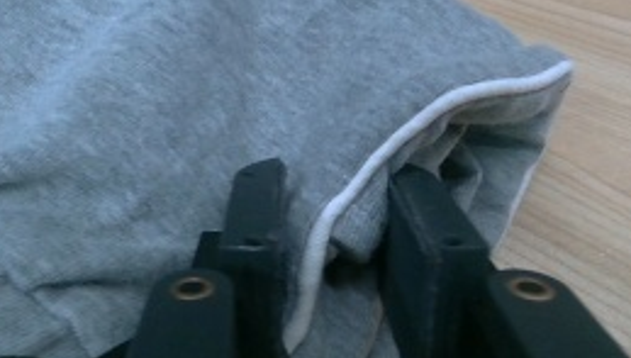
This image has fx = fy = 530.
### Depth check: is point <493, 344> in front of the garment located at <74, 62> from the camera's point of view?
yep

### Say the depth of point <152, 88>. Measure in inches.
Maybe 4.2 in.

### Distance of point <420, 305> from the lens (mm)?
That's 76 mm.

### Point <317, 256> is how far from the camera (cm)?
Estimated at 9.0 cm.

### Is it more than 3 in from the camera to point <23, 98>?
yep

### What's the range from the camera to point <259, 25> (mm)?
It's roughly 130 mm from the lens.

